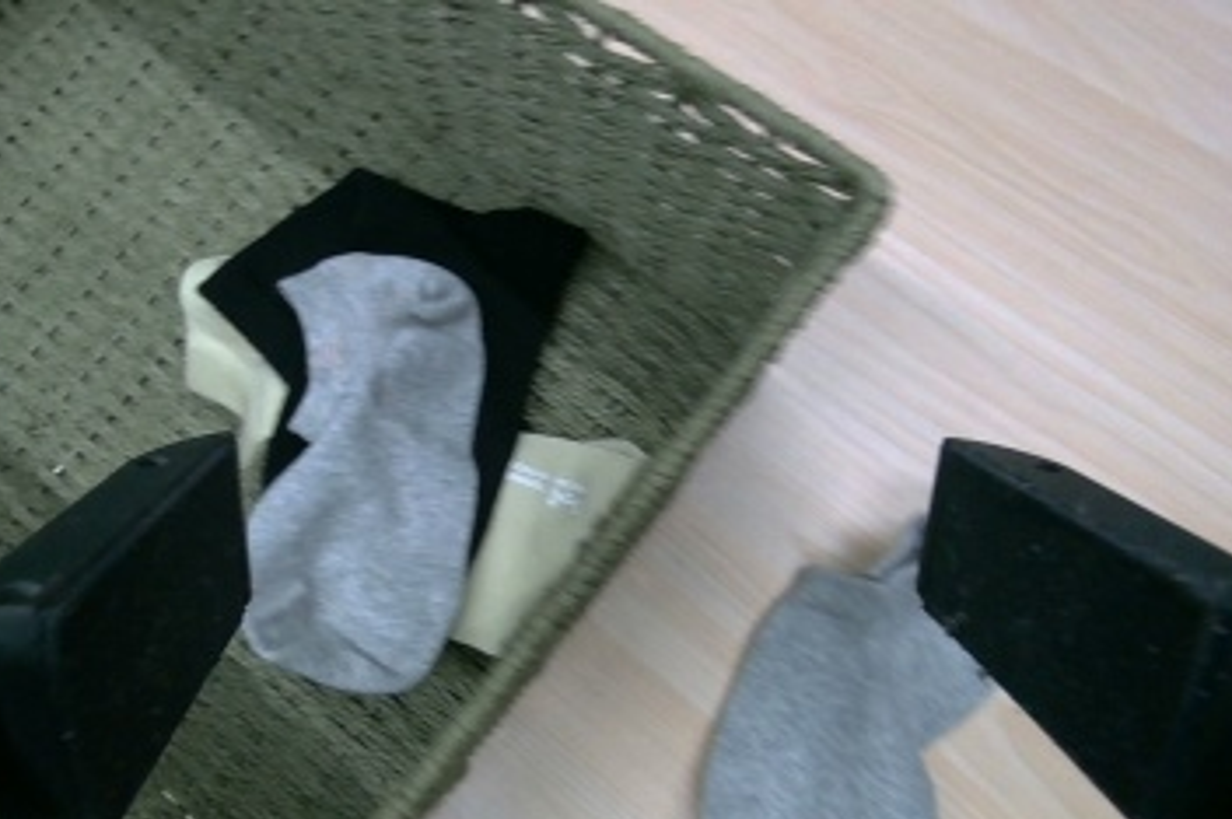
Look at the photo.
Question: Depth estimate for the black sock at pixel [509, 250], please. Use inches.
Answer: approx. 11.2 in

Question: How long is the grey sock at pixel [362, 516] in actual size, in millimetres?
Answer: approx. 141 mm

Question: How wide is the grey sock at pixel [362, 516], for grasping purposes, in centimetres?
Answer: approx. 5.8 cm

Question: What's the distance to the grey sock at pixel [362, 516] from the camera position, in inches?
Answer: approx. 9.4 in

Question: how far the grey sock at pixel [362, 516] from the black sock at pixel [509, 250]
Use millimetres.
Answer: approx. 115 mm

